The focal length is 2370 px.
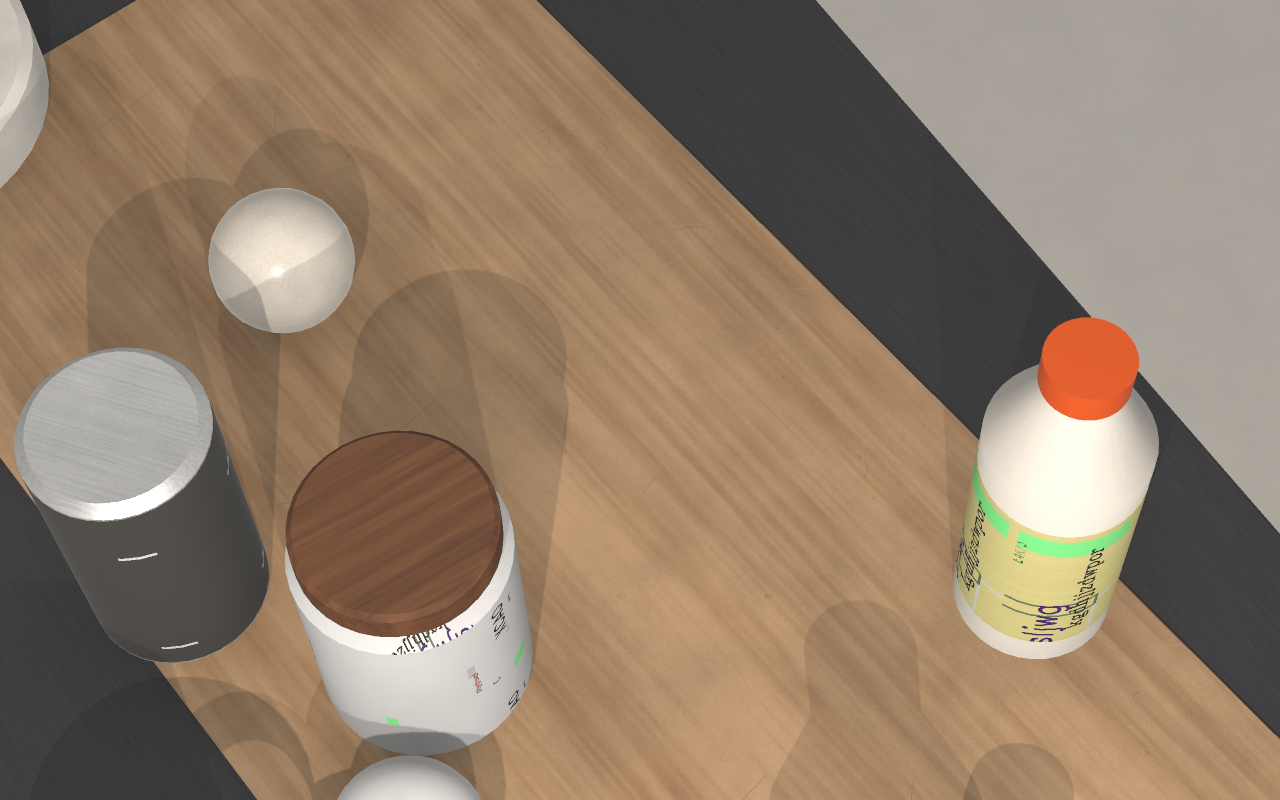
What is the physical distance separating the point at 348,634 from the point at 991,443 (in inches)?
8.62

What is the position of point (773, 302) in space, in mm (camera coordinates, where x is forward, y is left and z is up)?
(946, -53, 39)

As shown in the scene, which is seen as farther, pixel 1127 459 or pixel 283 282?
pixel 283 282

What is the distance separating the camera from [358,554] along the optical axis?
0.768m

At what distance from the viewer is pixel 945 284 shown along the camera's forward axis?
0.950 m

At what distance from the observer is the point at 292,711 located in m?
0.863

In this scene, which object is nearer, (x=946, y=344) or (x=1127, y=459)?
(x=1127, y=459)

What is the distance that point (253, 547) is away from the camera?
33.72 inches

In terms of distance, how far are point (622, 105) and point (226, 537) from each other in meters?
0.280

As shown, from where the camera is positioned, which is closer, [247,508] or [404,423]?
[247,508]

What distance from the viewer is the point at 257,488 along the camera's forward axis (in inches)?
35.83

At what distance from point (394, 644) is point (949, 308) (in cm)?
29.1

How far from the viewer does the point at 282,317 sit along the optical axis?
912 millimetres

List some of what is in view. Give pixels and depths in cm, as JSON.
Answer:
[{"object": "bottle", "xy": [1056, 494], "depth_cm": 76.3}, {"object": "jar", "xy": [410, 591], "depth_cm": 76.0}]

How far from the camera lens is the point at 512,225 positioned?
96.8cm

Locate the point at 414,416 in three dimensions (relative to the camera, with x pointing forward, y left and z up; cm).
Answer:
(92.4, 8.8, -0.6)

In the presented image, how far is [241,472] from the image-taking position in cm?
91.4

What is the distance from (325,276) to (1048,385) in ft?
0.998
